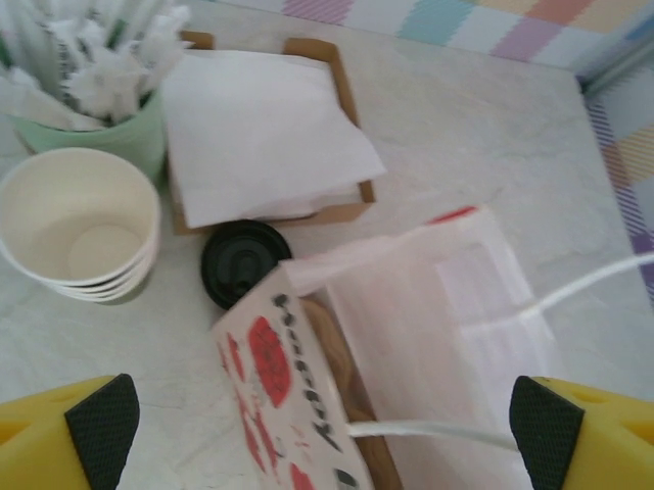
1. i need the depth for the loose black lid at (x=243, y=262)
about 402mm
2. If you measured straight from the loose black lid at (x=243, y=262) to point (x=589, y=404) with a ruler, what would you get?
about 352mm
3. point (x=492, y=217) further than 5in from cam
yes
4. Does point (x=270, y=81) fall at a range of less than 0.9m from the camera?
yes
